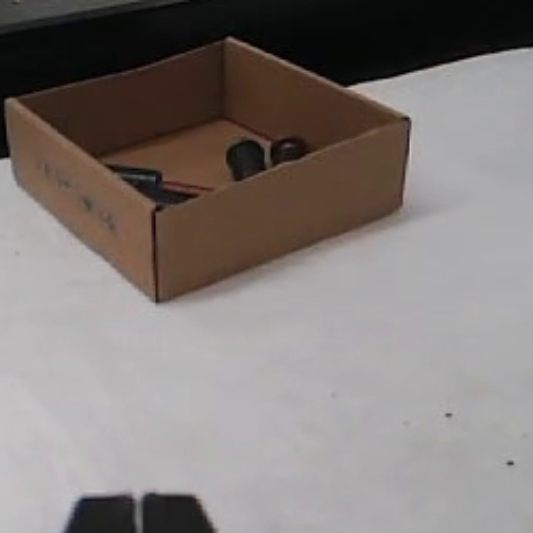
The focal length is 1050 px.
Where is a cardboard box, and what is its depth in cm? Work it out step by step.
Location: (271, 216)
Opposite edges: (48, 211), (401, 113)
Size in pixels = sqrt((401 - 48)^2 + (211 - 113)^2) = 366 px
Real size ≈ 18.2 cm
Depth = focal length * real size / size in pixels = 1050 * 18.2 / 366 = 52.2 cm
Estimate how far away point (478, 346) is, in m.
0.44
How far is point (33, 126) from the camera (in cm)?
53.6
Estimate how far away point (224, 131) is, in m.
0.62
